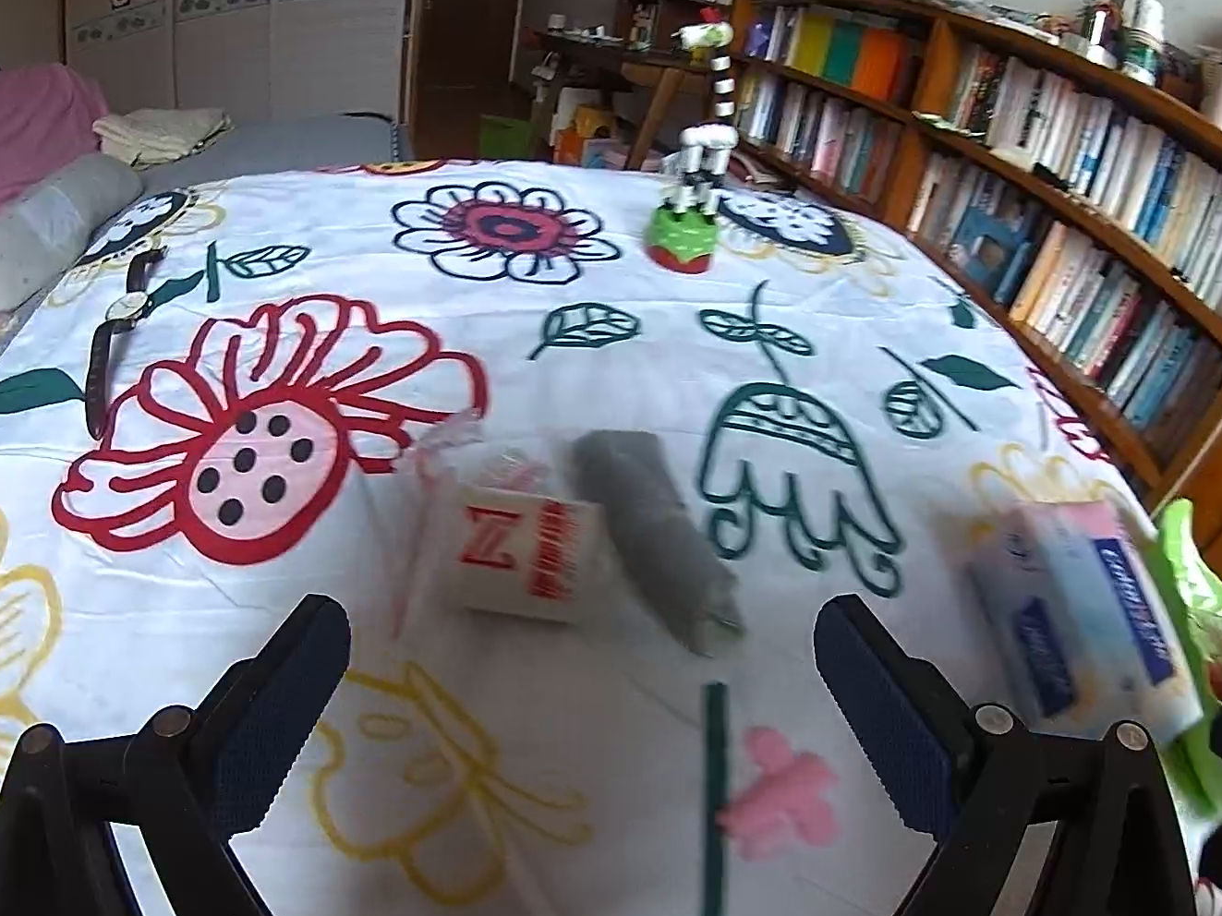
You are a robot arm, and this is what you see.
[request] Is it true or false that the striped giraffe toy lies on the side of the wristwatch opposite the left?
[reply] True
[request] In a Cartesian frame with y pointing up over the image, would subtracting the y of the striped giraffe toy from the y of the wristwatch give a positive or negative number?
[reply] Negative
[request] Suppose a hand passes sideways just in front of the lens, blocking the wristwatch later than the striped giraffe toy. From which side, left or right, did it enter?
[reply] Right
